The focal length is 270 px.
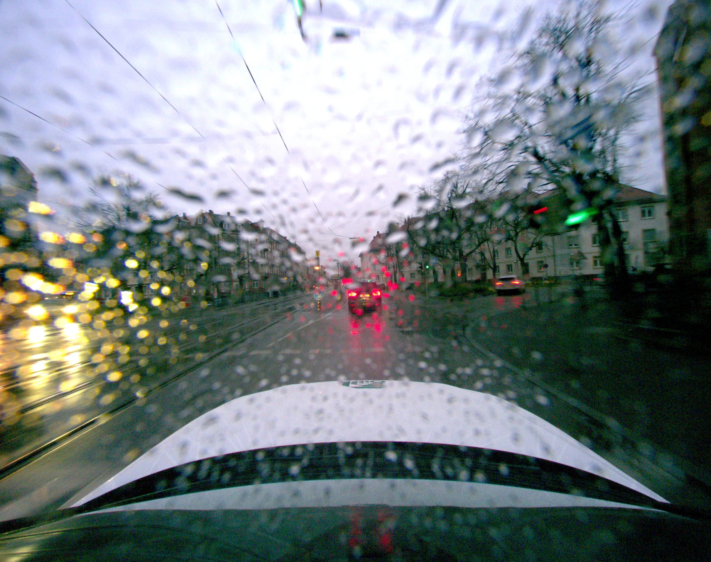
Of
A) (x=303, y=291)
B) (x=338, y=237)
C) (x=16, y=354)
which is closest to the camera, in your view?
(x=16, y=354)

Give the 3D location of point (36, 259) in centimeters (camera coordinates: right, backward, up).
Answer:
(-4172, -3427, 252)

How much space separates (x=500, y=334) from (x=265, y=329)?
24.8ft

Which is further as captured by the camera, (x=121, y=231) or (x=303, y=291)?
(x=121, y=231)

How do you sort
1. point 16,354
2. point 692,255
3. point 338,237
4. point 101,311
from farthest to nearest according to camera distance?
point 101,311 → point 338,237 → point 692,255 → point 16,354

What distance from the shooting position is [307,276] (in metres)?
16.3

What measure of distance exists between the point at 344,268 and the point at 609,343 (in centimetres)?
1291

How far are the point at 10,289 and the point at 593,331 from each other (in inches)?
2058

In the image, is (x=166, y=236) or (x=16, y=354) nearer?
(x=16, y=354)

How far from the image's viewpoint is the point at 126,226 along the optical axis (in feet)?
84.1

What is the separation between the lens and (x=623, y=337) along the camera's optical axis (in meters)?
5.54

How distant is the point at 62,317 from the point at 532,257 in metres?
55.1

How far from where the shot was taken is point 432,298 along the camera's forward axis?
846 inches

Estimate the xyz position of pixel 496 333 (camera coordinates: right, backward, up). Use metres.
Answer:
(3.64, -7.11, -1.43)

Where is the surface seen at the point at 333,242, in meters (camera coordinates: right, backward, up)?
(-1.74, -17.20, 2.38)

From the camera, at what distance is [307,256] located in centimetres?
1698

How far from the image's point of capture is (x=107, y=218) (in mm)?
23572

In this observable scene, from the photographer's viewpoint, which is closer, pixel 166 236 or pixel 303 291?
pixel 303 291

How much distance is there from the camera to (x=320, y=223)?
1694 centimetres

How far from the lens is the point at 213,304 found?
16.4 metres

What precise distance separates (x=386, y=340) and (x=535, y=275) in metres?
44.9

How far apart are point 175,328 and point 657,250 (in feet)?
65.8

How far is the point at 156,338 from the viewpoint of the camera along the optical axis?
14.8 m
